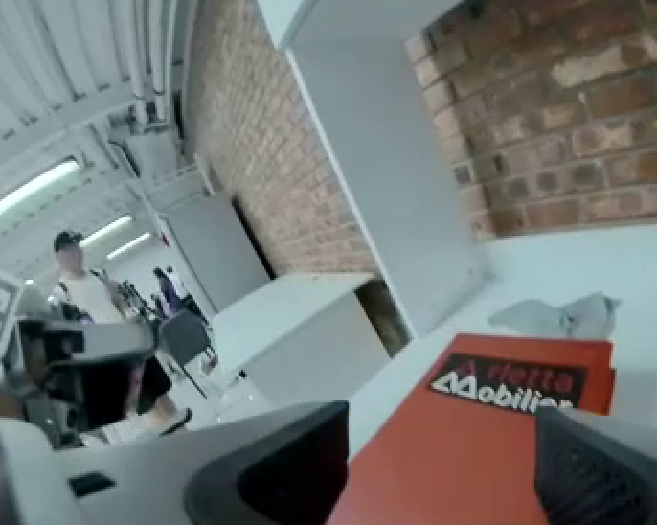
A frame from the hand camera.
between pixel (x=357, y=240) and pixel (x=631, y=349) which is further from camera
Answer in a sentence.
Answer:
Measured from the camera, the farther of pixel (x=357, y=240) and pixel (x=631, y=349) is pixel (x=357, y=240).
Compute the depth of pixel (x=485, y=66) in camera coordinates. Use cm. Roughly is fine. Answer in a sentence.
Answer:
By my estimate, pixel (x=485, y=66) is 42 cm from the camera.
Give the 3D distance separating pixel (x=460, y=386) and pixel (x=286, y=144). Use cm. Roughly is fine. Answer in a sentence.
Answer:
A straight line from pixel (x=460, y=386) to pixel (x=286, y=144) would be 124 cm long.
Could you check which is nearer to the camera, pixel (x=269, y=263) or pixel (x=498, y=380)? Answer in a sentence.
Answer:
Of pixel (x=498, y=380) and pixel (x=269, y=263), the one nearer the lens is pixel (x=498, y=380).
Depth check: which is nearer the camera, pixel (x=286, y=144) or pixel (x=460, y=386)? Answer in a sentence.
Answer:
Of pixel (x=286, y=144) and pixel (x=460, y=386), the one in front from the camera's view is pixel (x=460, y=386).
